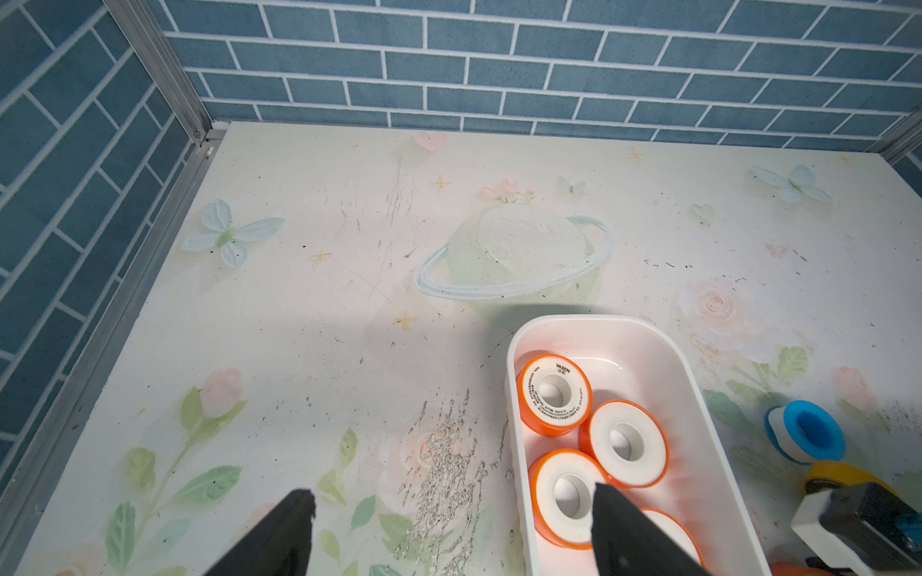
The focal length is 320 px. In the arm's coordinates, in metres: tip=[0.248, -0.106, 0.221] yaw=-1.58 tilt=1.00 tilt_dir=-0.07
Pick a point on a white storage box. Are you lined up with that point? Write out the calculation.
White storage box: pixel (513, 399)
Spot straight below the gripper: (428, 500)
Gap right in the image ≈ 0.066 m
Gap up in the image ≈ 0.068 m
Image right, in the arm's axes = (cos(yaw), sin(yaw)) = (cos(-1.58), sin(-1.58)) = (-0.009, -1.000)
Image up, in the arm's axes = (-sin(yaw), cos(yaw)) = (1.000, -0.009)
Move = gap right × image right + gap up × image up = 0.066 × (-0.009, -1.000) + 0.068 × (1.000, -0.009) = (0.067, -0.067) m
Target = tip + move = (0.248, -0.106) + (0.067, -0.067) = (0.315, -0.173) m
Length of the move = √(0.067² + (-0.067)²) = 0.095 m
Lined up (within 0.02 m)? 0.095 ≥ 0.02, so no
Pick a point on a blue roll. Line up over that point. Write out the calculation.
Blue roll: pixel (810, 431)
Spot straight below the gripper: (428, 500)
Gap right in the image ≈ 0.379 m
Gap up in the image ≈ 0.055 m
Image right, in the arm's axes = (cos(yaw), sin(yaw)) = (cos(-1.58), sin(-1.58)) = (-0.009, -1.000)
Image up, in the arm's axes = (-sin(yaw), cos(yaw)) = (1.000, -0.009)
Move = gap right × image right + gap up × image up = 0.379 × (-0.009, -1.000) + 0.055 × (1.000, -0.009) = (0.052, -0.379) m
Target = tip + move = (0.248, -0.106) + (0.052, -0.379) = (0.300, -0.485) m
Length of the move = √(0.052² + (-0.379)²) = 0.383 m
Lined up to begin with (within 0.02 m)? 0.383 ≥ 0.02, so no
